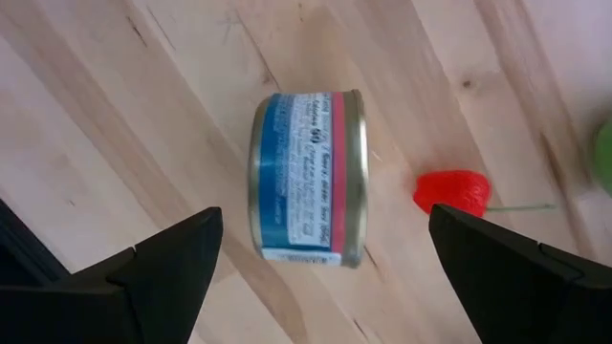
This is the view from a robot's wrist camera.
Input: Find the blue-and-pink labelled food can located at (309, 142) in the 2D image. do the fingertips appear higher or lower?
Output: lower
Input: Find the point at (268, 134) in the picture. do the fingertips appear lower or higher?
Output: lower
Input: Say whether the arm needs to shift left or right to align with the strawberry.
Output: right
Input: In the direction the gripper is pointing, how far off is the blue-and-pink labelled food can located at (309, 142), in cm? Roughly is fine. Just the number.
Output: 2
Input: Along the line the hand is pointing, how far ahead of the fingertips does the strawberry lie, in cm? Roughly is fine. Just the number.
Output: 6
